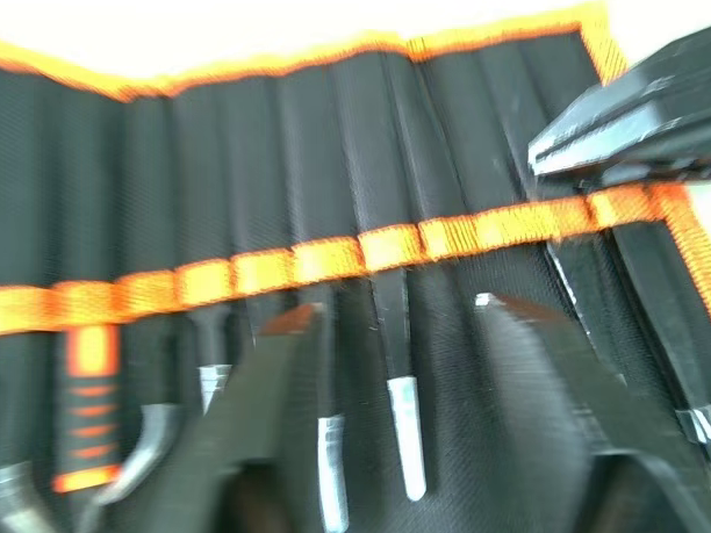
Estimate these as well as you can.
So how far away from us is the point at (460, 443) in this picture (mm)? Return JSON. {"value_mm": 107}
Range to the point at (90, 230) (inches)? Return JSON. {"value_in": 4}
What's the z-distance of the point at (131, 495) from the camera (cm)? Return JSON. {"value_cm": 10}
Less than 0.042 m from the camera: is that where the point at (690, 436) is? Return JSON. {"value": false}
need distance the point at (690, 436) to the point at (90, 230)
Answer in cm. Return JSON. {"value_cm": 15}
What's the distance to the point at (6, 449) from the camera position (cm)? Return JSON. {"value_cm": 10}
